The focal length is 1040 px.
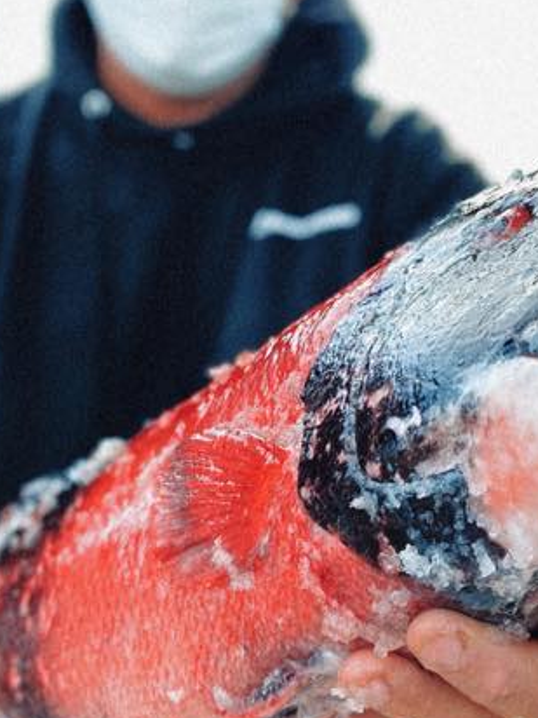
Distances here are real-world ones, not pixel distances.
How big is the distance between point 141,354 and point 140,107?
0.34 metres

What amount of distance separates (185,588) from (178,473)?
0.10 m

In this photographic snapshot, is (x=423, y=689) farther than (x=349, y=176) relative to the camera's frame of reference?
No

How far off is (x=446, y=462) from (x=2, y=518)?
0.68 metres

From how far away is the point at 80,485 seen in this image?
108 centimetres

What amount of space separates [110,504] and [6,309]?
0.41 meters

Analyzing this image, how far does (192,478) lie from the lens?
83 cm

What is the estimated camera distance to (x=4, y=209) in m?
1.37

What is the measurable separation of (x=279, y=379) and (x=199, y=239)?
1.89 ft

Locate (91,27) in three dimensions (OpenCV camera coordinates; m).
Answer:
(-0.25, -0.47, 1.45)

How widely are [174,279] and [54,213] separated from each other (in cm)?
19

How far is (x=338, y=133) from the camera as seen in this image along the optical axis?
1369 millimetres

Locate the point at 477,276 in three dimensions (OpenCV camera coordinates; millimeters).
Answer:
(128, -51, 633)

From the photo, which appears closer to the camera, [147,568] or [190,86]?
[147,568]

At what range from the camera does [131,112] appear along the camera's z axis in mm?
1386

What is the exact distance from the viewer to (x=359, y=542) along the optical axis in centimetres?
69

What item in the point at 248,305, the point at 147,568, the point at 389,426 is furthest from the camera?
the point at 248,305

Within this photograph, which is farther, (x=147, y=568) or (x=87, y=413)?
(x=87, y=413)

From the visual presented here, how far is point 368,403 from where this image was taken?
0.67m

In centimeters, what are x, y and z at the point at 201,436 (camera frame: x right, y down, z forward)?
(-5, 6, 85)

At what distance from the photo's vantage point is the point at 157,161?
1.37 metres

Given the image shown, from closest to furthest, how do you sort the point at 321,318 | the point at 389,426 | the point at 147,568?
the point at 389,426
the point at 321,318
the point at 147,568

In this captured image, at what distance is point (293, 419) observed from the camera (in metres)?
0.76
